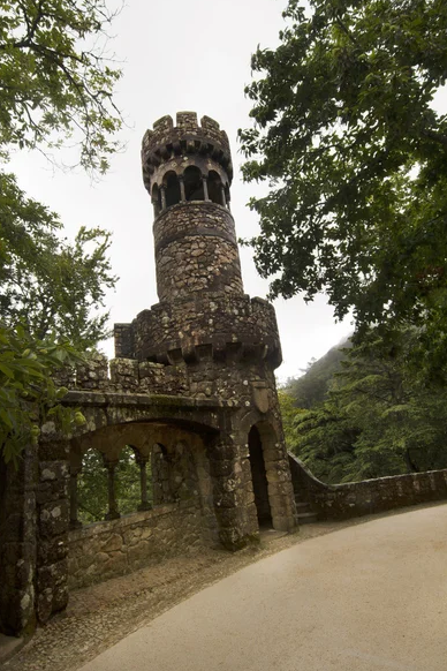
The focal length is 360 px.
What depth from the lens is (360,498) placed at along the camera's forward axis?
30.9 ft

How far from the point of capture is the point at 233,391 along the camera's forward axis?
7.83 meters

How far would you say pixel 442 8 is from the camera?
4.06 metres

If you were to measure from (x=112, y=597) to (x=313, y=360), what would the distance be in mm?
38936

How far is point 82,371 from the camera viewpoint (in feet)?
18.1

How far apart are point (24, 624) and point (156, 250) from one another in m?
8.35

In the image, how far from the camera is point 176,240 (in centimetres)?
950

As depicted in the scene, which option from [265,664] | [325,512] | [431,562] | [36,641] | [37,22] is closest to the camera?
[265,664]

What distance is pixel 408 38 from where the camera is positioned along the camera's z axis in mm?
4268

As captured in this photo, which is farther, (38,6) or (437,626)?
(38,6)

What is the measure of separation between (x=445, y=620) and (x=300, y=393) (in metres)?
27.2

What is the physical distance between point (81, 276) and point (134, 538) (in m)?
8.85

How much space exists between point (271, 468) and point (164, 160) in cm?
885

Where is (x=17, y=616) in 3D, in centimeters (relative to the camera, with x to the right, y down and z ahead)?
(-221, 301, 381)

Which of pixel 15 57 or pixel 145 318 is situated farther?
pixel 145 318

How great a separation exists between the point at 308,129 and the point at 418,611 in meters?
6.42

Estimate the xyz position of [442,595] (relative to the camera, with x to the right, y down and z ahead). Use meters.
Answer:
(2.30, 2.72, 3.74)

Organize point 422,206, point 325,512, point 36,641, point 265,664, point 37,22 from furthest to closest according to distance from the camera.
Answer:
point 325,512
point 422,206
point 37,22
point 36,641
point 265,664

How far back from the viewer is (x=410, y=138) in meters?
5.01

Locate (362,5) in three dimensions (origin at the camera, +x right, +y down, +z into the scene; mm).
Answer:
(1930, -4590, 5012)

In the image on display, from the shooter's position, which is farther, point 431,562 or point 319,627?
point 431,562

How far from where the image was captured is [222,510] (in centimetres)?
687

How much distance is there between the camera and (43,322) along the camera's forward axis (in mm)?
11289
